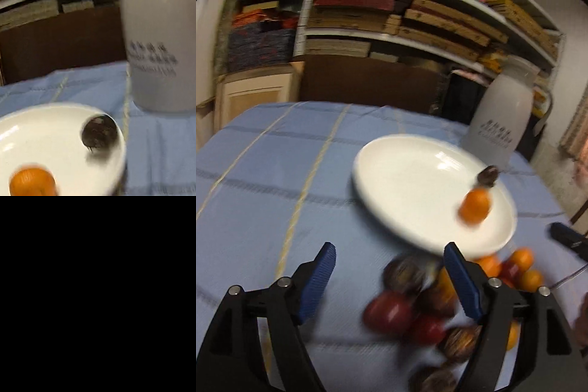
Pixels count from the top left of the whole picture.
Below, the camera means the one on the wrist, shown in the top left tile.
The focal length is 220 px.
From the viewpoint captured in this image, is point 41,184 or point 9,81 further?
point 9,81

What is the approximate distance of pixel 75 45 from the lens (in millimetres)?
1143

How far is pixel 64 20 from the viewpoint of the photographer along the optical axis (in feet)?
3.639

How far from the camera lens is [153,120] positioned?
34.3 centimetres

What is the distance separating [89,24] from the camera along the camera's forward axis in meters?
1.106

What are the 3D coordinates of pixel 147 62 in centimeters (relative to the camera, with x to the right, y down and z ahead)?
(7.7, -5.6, 33.6)

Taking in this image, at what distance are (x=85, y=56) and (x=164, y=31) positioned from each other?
879 mm

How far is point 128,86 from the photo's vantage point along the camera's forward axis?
0.472 m

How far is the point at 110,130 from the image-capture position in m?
0.266

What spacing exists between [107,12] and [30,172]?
102.3 cm

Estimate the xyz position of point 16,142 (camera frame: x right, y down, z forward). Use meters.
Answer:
(-0.130, 0.068, 0.336)

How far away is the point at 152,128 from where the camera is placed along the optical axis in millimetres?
323

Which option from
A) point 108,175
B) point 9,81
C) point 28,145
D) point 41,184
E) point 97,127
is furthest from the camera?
point 9,81

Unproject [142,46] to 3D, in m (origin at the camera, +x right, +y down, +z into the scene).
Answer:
(0.068, -0.079, 0.330)

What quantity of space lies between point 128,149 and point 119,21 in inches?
36.35

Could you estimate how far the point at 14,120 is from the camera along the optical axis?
36.0cm

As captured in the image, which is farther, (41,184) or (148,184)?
(148,184)

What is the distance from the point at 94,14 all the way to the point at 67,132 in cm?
89.8

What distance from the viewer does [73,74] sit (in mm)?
595

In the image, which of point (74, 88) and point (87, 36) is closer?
point (74, 88)

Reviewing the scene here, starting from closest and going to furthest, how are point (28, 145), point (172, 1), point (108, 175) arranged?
point (108, 175) < point (172, 1) < point (28, 145)

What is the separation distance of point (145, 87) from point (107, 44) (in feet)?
2.660

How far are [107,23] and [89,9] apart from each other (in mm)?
114
